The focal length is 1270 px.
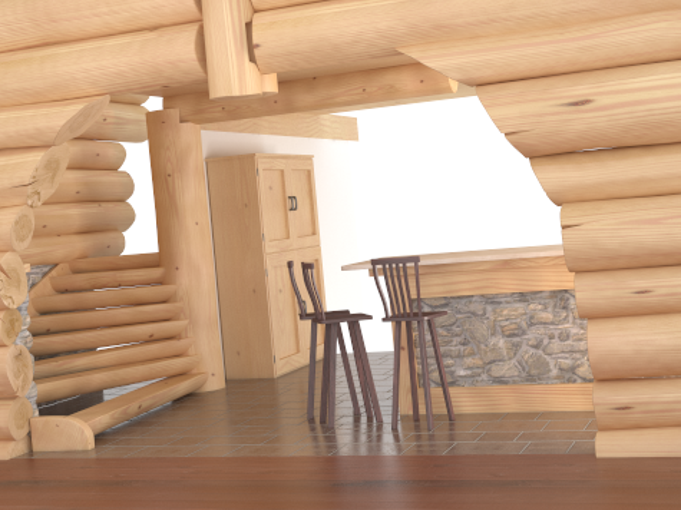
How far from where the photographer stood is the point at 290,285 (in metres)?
14.3

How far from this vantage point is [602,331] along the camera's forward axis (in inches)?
328

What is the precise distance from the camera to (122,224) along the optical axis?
564 inches

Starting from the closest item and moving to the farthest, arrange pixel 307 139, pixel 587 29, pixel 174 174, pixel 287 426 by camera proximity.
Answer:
pixel 587 29 → pixel 287 426 → pixel 174 174 → pixel 307 139

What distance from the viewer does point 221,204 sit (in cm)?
1366

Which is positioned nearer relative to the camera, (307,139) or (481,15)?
(481,15)

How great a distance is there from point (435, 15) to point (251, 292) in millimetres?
5672

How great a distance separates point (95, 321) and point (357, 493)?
5433 millimetres

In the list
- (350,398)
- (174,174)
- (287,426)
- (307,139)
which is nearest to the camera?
(287,426)

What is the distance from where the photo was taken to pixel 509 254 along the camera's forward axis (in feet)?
32.9

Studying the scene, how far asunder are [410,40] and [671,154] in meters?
1.85

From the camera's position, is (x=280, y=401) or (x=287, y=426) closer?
(x=287, y=426)

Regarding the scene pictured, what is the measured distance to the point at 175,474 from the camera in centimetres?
873

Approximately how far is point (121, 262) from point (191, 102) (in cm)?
186

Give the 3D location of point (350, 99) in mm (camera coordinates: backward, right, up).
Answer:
(-12322, 94, 1505)

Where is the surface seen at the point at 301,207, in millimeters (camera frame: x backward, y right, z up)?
(-14819, -454, 559)

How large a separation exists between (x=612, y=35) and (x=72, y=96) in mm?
4020

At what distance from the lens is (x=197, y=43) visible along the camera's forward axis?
9142 mm

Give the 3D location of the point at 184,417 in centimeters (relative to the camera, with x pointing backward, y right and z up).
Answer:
(-1128, -139, -145)

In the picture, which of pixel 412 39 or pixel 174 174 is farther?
pixel 174 174

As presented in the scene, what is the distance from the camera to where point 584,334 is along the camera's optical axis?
10097 millimetres

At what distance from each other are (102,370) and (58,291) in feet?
5.33

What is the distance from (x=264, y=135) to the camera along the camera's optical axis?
1540cm
